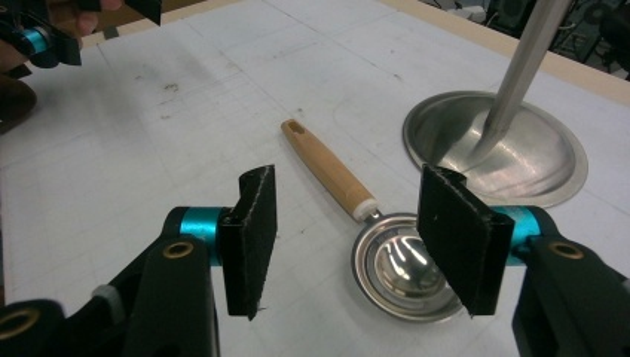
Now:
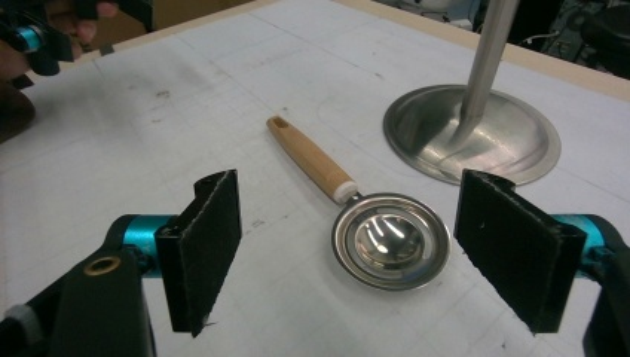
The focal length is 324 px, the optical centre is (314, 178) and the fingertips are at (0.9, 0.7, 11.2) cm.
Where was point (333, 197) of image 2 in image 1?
[353, 214]
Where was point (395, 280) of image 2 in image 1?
[416, 310]
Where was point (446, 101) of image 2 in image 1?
[466, 109]
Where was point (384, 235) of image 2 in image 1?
[406, 260]
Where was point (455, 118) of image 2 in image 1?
[475, 129]
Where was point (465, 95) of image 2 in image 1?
[493, 107]
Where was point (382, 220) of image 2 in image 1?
[404, 243]
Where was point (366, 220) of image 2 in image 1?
[386, 242]
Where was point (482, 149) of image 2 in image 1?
[503, 165]
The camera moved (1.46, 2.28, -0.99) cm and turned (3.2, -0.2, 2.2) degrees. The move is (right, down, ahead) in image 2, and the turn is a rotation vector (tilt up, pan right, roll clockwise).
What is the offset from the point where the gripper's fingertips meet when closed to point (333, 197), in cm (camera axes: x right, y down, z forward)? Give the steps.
In image 1: (353, 214)
Lens distortion: small
Corrected for the turn = (353, 214) rotated by (-3.2, 0.2, -2.2) degrees = (356, 231)
Disparity in y = 231 - 197 = 34 px
Pixels from centre = 231 - 178 = 53 px
Depth = (focal length * move down - pixels from centre * move ahead) / disparity = (324 * 2.28 - 53 * (-0.99)) / 34 = (738.72 - (-52.47)) / 34 = 791.19 / 34 = 23.3 cm
Right of the camera = (x - centre x) * depth / focal length = (333 - 314) * 23.3 / 324 = 1.4 cm
Down from the camera = (y - centre y) * depth / focal length = (197 - 178) * 23.3 / 324 = 1.4 cm
From the fingertips = (right, down, depth) - fingertips = (1.4, 1.4, 23.3) - (0.9, 0.7, 11.2) = (0.5, 0.7, 12.1) cm
Would closing now pinch that exact spot? no
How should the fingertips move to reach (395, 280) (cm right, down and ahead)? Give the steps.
In image 1: (416, 310)
Lens distortion: small
Corrected for the turn = (416, 310) rotated by (-3.2, 0.2, -2.2) degrees = (425, 328)
Disparity in y = 328 - 280 = 48 px
Pixels from centre = 328 - 178 = 150 px
Depth = (focal length * move down - pixels from centre * move ahead) / disparity = (324 * 2.28 - 150 * (-0.99)) / 48 = (738.72 - (-148.5)) / 48 = 887.22 / 48 = 18.5 cm
Right of the camera = (x - centre x) * depth / focal length = (395 - 314) * 18.5 / 324 = 4.6 cm
Down from the camera = (y - centre y) * depth / focal length = (280 - 178) * 18.5 / 324 = 5.8 cm
From the fingertips = (right, down, depth) - fingertips = (4.6, 5.8, 18.5) - (0.9, 0.7, 11.2) = (3.7, 5.1, 7.3) cm
Would closing now pinch that exact spot? no
